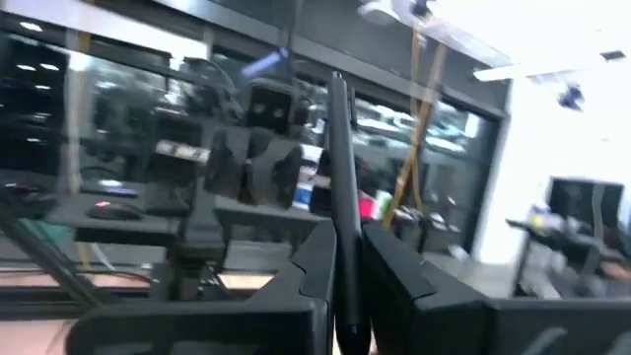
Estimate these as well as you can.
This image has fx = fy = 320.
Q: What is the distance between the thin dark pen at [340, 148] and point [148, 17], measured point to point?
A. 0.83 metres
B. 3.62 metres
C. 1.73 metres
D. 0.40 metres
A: B.
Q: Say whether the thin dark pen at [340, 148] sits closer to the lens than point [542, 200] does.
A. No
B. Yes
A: B.
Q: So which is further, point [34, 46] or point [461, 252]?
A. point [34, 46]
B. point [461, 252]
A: B.
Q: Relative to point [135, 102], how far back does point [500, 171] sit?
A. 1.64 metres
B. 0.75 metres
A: A.
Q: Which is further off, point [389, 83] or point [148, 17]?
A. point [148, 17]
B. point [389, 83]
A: B.
